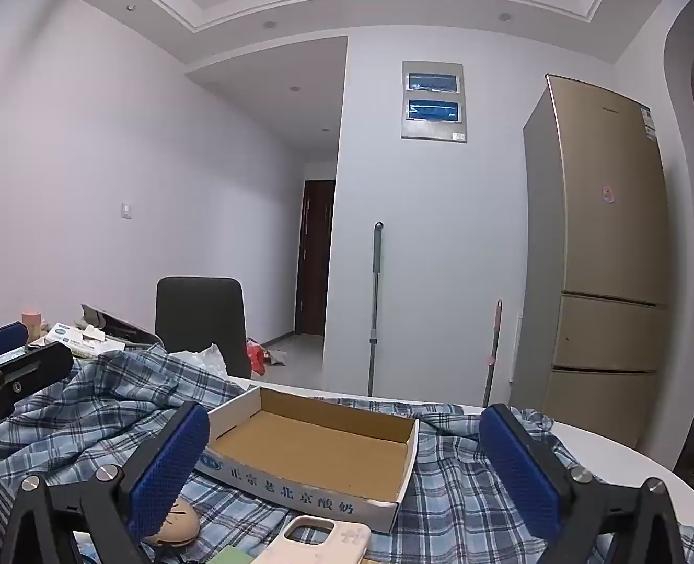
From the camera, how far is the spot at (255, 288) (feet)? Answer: Close to 11.0 feet.
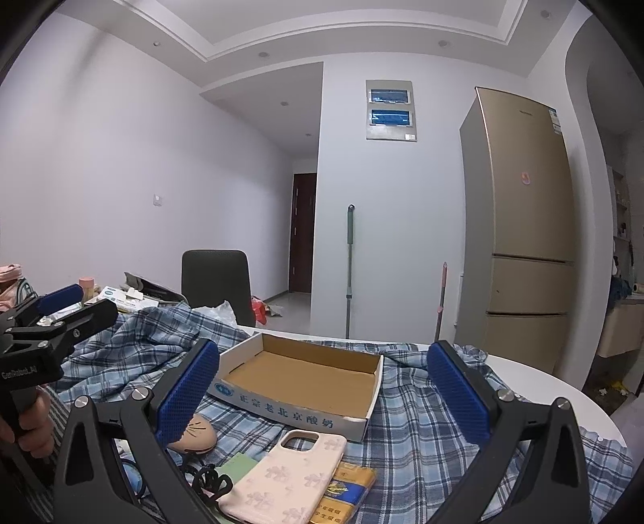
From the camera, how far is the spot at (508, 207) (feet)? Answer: Close to 2.6 feet.
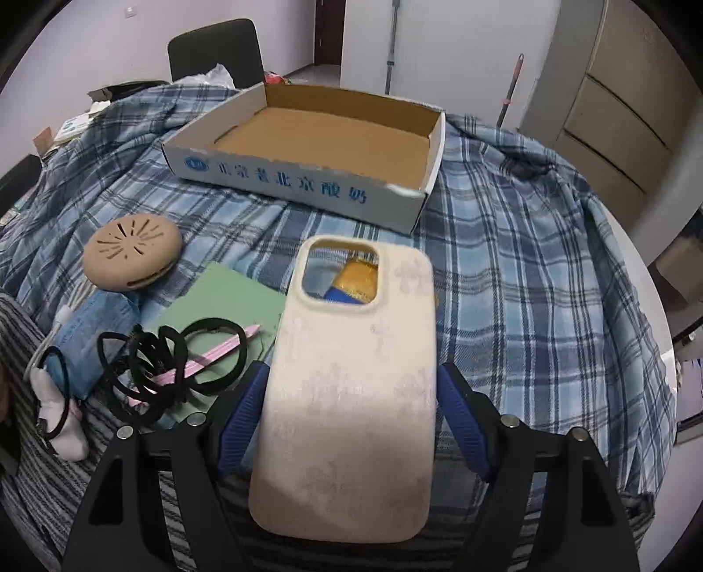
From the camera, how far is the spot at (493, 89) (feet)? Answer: Close to 2.8 feet.
